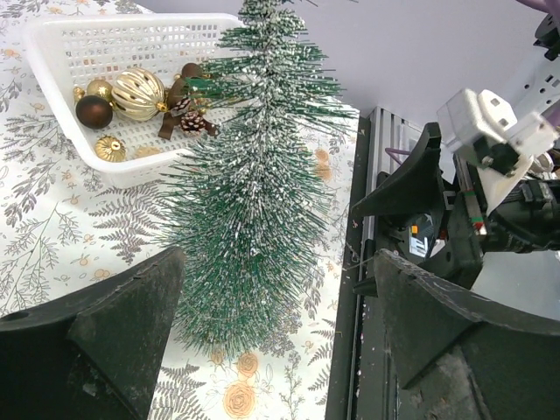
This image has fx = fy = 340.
How far is the matte brown bauble located at column 94, row 111 beyond where the jaws currently end, along the gripper axis? Measure in centimetres. -> About 33.3 centimeters
lateral offset of the matte brown bauble located at column 94, row 111 from the gripper fingers? Measure in centimetres. -> Left 26.3 centimeters
